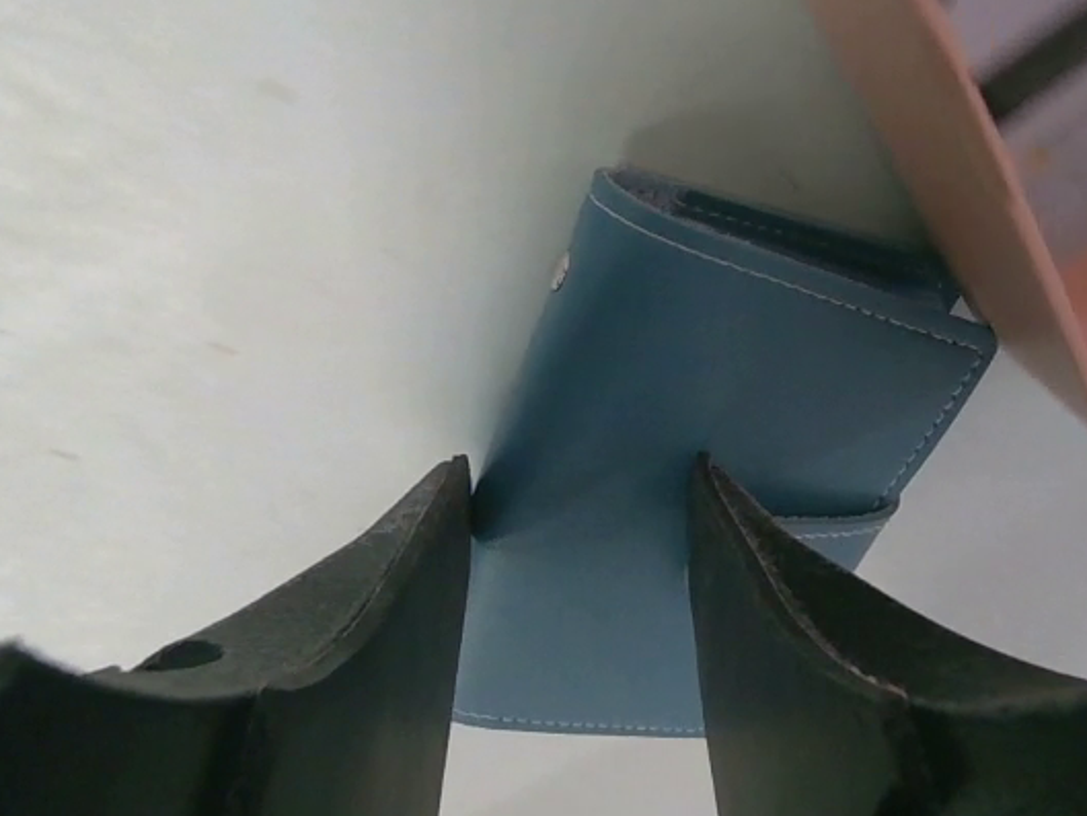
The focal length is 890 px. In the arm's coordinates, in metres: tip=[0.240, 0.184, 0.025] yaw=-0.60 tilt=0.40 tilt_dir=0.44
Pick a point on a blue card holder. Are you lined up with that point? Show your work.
Blue card holder: at (751, 338)
Spot straight below the gripper: (577, 478)
Gap right in the picture ~ 0.025 m
Gap up in the picture ~ 0.028 m
Picture right, in the arm's axes = (cos(yaw), sin(yaw)) = (cos(-0.60), sin(-0.60)) = (0.825, -0.565)
Picture up, in the arm's axes = (-sin(yaw), cos(yaw)) = (0.565, 0.825)
Move = gap right * picture right + gap up * picture up = 0.025 * (0.825, -0.565) + 0.028 * (0.565, 0.825) = (0.036, 0.009) m
Goal = tip + move = (0.240, 0.184) + (0.036, 0.009) = (0.276, 0.193) m
Length of the move = sqrt(0.036**2 + 0.009**2) = 0.037 m
Lined up (within 0.02 m)? 0.037 >= 0.02, so no
